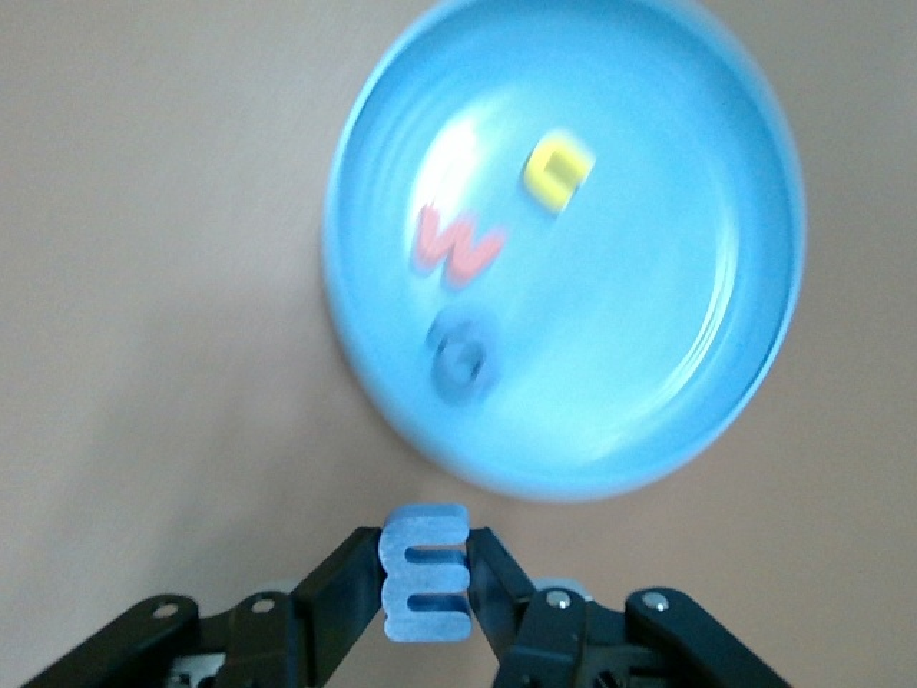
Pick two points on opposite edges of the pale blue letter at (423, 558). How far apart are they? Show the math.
Actual span: about 3.7 cm
Edge pixels: (422, 504), (426, 641)
Span in the image = sqrt((426 - 422)^2 + (641 - 504)^2) = 137 px
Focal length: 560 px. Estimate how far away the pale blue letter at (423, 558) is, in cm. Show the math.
Depth = focal length * actual span / span in the image = 560 * 3.7 / 137 = 15.1 cm
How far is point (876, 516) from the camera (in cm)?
28.6
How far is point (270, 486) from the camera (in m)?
0.21
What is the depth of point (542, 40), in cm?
21.5
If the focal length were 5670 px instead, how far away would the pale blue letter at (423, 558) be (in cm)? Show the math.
Depth = focal length * actual span / span in the image = 5670 * 3.7 / 137 = 153.1 cm
